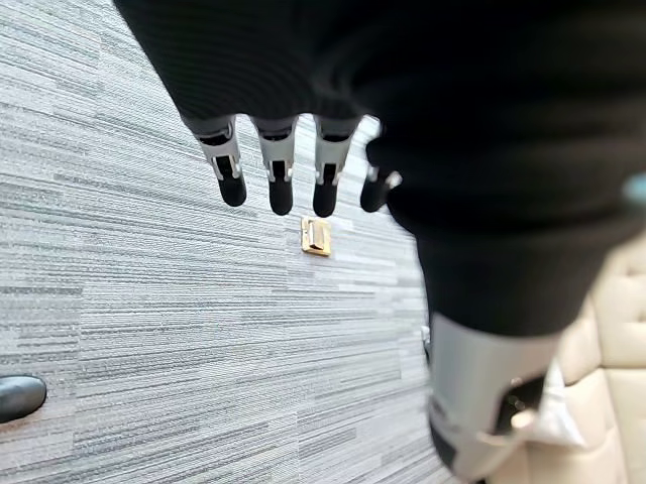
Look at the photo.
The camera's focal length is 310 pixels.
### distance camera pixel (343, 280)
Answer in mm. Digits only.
912

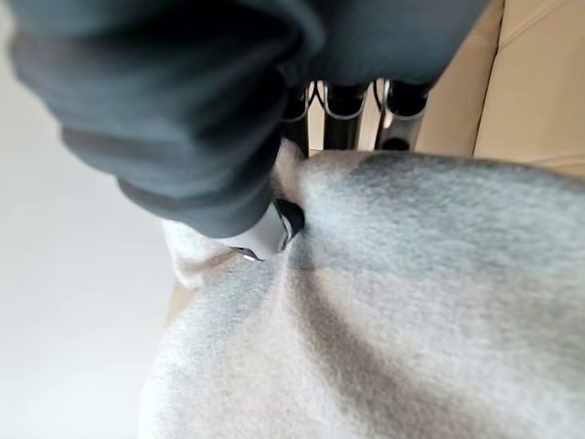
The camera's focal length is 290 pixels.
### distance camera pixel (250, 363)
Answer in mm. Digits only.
120

